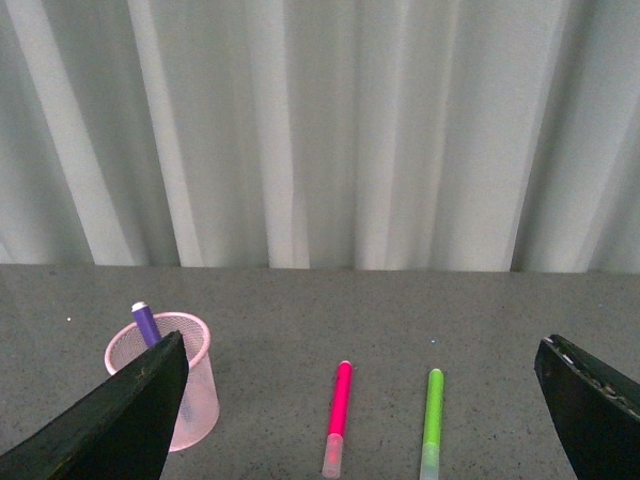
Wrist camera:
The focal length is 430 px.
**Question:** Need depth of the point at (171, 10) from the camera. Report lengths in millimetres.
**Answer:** 499 millimetres

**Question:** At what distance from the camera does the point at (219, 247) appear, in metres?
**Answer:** 0.677 metres

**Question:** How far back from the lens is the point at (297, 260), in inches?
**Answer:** 26.1 inches

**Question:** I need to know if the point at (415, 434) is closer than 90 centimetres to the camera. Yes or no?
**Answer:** Yes

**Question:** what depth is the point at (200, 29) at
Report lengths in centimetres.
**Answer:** 53.1 centimetres

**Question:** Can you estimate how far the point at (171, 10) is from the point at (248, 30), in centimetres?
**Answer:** 9.0 centimetres

